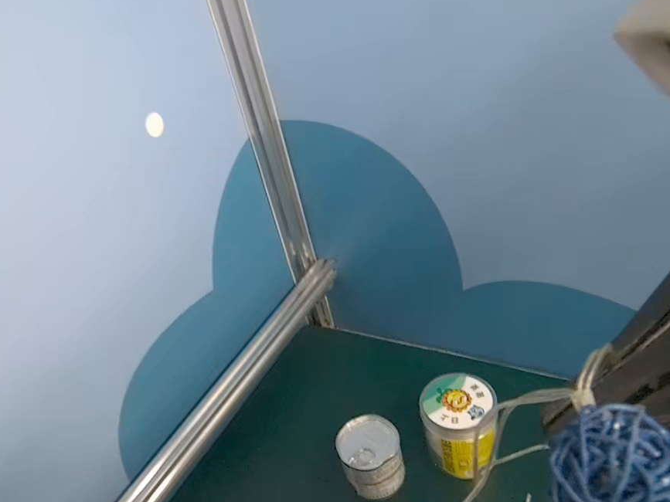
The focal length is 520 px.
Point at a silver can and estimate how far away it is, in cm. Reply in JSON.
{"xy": [370, 455], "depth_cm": 59.8}
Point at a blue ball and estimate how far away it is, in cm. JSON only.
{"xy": [617, 467], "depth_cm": 13.5}
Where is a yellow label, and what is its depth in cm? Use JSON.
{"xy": [453, 448], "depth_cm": 58.7}
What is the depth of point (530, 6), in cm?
47.3
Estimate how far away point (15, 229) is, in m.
0.488
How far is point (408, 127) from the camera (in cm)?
60.9
